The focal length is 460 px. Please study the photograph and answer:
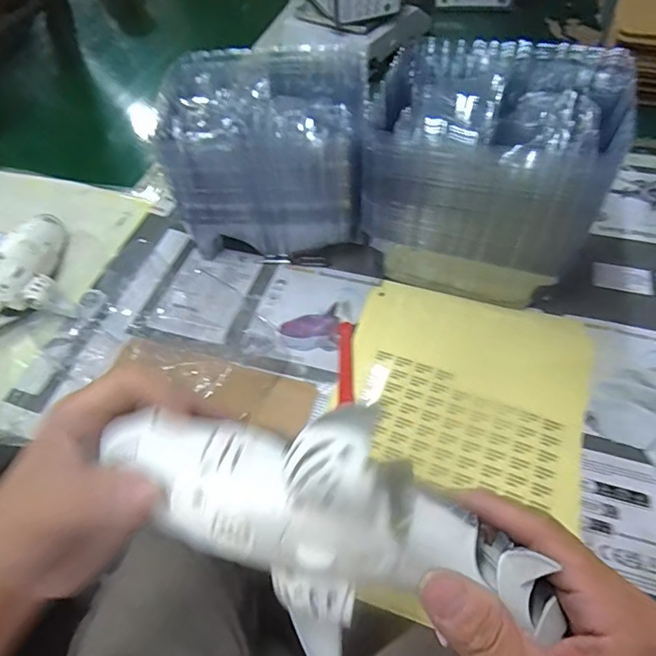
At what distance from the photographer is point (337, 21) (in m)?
0.71

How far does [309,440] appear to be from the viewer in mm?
193

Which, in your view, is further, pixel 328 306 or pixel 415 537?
pixel 328 306

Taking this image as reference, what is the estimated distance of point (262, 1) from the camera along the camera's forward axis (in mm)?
943

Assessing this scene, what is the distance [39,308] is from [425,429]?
41.2cm

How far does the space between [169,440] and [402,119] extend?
0.34 metres

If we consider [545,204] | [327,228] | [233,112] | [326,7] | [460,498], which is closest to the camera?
[460,498]

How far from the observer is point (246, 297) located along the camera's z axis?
512 mm

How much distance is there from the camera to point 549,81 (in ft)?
1.44

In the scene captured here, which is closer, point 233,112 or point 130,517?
point 130,517

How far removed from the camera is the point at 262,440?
0.22 m

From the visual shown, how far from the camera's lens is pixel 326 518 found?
0.19 m

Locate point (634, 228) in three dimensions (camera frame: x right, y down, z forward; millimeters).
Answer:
(359, -116, 543)

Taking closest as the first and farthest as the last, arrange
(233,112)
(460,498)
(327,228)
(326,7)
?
(460,498)
(233,112)
(327,228)
(326,7)

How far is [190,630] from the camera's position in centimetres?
49.2

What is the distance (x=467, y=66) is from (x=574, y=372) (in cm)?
31.3

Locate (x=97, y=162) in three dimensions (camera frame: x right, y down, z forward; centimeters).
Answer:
(-62.9, -45.1, 126.5)

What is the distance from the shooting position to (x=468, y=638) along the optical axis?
18.0 centimetres

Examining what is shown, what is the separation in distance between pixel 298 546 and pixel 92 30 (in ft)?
3.69

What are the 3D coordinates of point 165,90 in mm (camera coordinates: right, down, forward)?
(-174, -254, 496)

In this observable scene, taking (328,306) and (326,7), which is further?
(326,7)

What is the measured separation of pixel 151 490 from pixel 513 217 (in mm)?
348

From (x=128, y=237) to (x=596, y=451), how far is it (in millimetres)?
552
